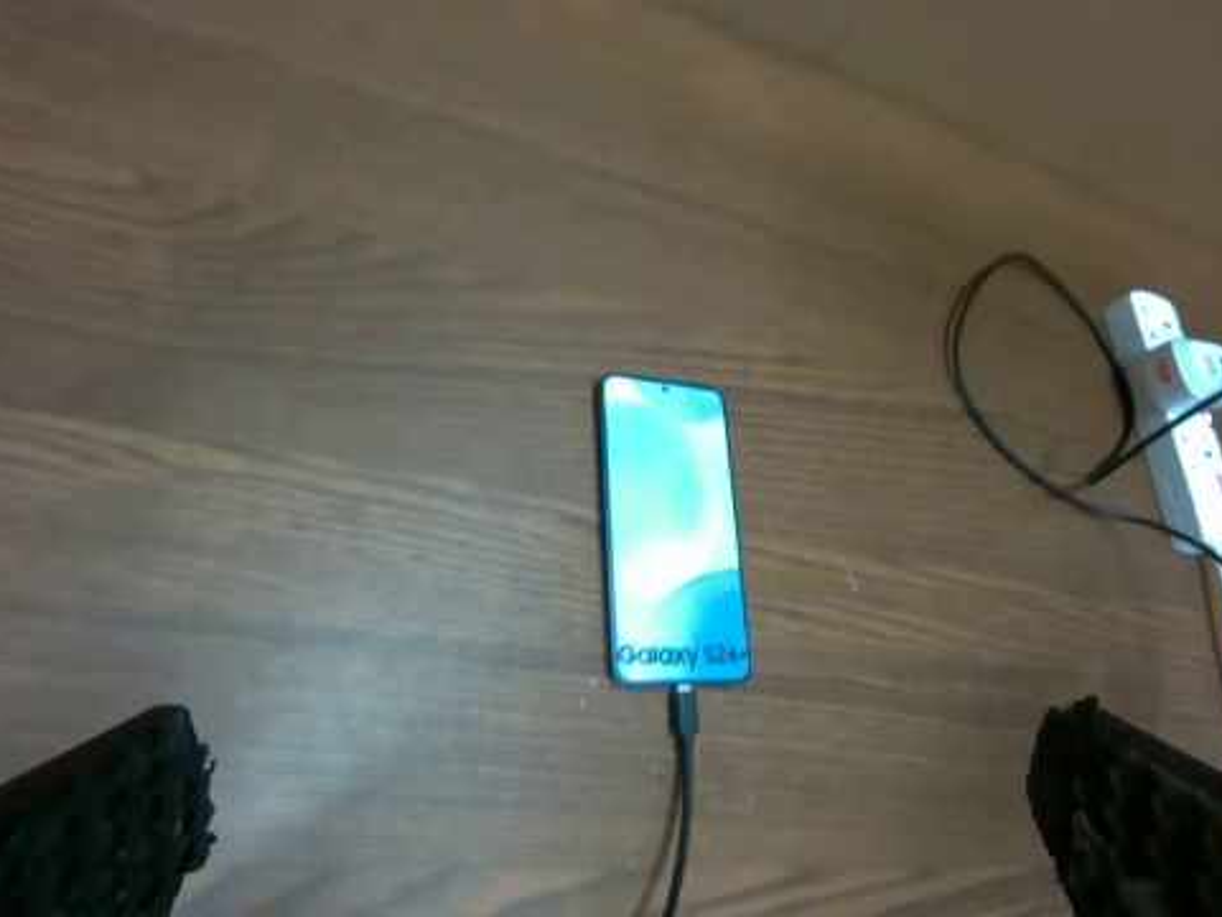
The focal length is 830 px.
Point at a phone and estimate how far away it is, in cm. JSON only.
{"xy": [678, 589], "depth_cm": 40.8}
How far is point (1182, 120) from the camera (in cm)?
64.9
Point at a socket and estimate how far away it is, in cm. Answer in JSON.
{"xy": [1192, 475], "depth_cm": 59.7}
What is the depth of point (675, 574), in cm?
41.0
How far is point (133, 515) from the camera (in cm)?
32.7
